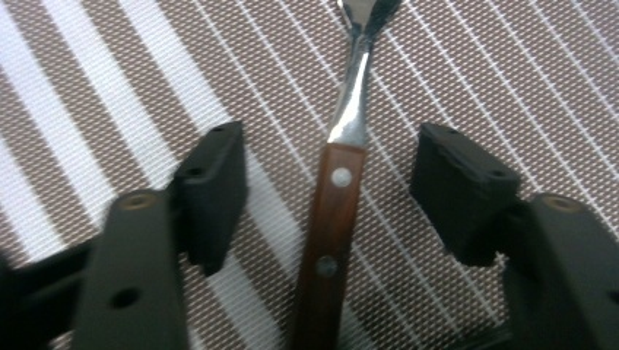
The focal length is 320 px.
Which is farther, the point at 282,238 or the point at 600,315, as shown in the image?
the point at 282,238

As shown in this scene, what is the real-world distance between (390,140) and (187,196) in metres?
0.068

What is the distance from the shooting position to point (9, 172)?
10.2 cm

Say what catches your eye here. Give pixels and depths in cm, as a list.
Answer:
- spoon (339,219): 8.7 cm
- striped mat (108,88): 10.6 cm

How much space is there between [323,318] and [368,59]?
8.4 cm

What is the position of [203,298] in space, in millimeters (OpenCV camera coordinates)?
(-34, 39, 100)

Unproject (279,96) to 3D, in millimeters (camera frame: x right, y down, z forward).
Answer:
(-10, -27, 108)

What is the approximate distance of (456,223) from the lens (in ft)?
0.255

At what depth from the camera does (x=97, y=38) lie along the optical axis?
10.8 centimetres

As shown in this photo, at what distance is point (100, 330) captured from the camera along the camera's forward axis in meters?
0.043

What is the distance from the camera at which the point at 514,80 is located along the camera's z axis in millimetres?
111

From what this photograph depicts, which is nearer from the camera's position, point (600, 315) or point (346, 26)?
point (600, 315)

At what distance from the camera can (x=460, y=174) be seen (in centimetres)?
7.4

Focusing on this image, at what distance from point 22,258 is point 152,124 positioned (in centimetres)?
5.8

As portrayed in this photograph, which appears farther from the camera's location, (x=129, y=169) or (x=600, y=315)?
(x=129, y=169)

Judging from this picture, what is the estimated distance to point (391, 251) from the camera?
0.339 ft

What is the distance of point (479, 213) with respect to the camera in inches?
2.76
